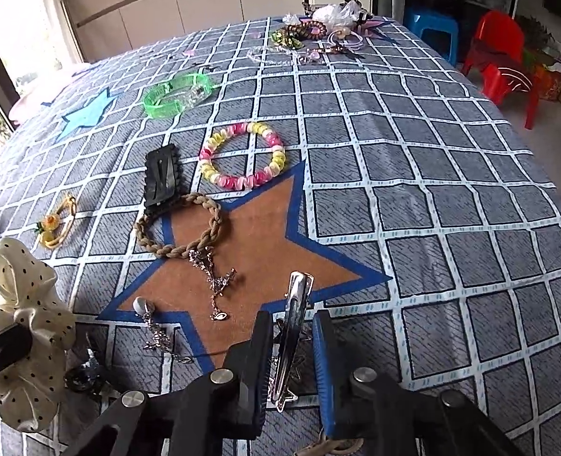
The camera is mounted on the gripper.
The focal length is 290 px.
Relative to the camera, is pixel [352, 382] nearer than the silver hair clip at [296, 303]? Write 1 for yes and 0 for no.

1

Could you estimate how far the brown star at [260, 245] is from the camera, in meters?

0.165m

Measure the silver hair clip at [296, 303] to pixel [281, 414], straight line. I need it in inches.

2.1in

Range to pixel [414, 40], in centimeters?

37.3cm

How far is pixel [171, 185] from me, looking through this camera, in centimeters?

19.2cm

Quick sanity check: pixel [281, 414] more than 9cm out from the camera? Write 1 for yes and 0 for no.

1

